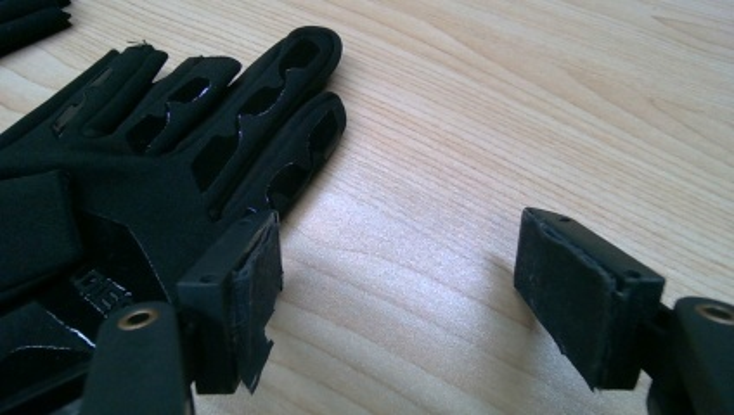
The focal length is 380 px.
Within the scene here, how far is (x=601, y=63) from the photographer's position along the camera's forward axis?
6.10 inches

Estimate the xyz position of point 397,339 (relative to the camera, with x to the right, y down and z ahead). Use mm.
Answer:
(9, 35, 101)

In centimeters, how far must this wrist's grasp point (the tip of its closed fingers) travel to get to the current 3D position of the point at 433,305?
2.3

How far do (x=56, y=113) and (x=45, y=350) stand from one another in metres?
0.081

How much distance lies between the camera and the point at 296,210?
12.1cm

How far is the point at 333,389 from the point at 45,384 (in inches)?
2.47

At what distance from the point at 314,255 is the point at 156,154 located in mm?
57

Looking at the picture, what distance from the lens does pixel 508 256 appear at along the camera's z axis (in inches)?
4.47

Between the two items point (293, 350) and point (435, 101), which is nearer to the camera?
point (293, 350)

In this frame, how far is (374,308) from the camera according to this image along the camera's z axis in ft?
0.345

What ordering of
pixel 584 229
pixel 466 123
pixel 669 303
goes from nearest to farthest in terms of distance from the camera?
pixel 584 229, pixel 669 303, pixel 466 123

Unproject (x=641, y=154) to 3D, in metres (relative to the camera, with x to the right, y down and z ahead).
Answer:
(0.097, -0.019, 0.131)

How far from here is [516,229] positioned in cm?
11.8

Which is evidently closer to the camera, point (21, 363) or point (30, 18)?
point (21, 363)

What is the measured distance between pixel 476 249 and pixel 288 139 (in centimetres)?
6.8

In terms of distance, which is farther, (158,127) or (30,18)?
(30,18)

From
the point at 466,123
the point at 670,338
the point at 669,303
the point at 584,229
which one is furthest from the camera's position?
the point at 466,123

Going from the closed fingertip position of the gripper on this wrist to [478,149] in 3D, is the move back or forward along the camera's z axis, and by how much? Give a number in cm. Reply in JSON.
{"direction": "forward", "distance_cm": 2.1}

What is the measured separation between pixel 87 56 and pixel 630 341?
0.677 feet

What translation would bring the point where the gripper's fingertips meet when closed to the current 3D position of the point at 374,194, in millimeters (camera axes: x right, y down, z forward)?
(-6, -13, 12)

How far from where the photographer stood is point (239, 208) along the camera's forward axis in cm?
10.9

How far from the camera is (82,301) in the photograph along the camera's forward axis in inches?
3.73

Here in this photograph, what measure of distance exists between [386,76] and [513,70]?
52 millimetres

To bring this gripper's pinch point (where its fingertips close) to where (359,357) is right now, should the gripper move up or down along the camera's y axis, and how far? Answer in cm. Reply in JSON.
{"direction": "down", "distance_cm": 3.1}

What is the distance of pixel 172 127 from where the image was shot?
0.119m

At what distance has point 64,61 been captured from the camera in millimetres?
155

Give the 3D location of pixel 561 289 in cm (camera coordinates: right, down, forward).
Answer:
(4.0, 1.6, 7.5)
